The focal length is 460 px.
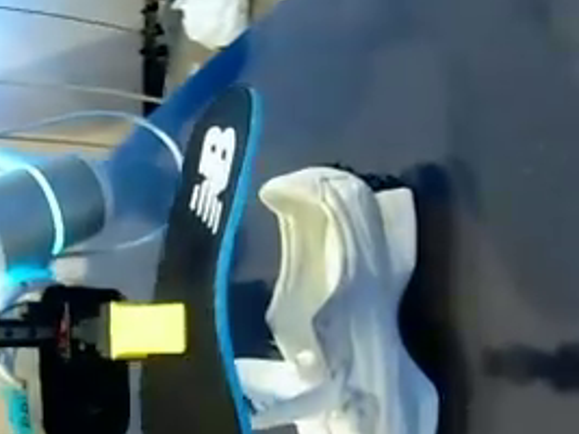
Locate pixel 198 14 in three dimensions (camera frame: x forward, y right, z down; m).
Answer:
(1.878, -0.356, -0.916)

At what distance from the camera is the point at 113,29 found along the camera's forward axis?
245.2 centimetres

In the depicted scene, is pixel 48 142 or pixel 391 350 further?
pixel 48 142

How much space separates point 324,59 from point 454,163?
0.20m

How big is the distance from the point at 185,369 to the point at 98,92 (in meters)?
2.38

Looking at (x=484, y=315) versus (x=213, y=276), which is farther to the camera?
(x=484, y=315)

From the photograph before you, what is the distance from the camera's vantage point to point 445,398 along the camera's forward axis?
339mm

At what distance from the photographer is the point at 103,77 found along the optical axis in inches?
93.40

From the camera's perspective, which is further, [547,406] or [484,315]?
[484,315]

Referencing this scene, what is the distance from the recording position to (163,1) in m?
2.58

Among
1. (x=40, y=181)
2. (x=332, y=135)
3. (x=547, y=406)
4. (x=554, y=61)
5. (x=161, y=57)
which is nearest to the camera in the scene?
(x=547, y=406)

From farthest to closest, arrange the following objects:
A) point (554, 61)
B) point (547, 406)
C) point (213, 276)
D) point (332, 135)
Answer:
point (332, 135), point (554, 61), point (547, 406), point (213, 276)

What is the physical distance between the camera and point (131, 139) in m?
0.86

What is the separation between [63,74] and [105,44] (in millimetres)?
339

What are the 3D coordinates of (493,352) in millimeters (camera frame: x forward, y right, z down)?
(316, 160, 94)

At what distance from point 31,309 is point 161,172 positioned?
545 millimetres

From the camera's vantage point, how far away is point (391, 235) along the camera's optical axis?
0.37 meters

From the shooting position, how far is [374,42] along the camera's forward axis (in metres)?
0.43

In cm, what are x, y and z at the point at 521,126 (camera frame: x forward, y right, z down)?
(31.9, 18.0, -7.5)

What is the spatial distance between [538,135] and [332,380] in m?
0.24

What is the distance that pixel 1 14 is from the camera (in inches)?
77.61

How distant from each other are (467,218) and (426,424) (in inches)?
6.50

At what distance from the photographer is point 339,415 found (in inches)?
12.18
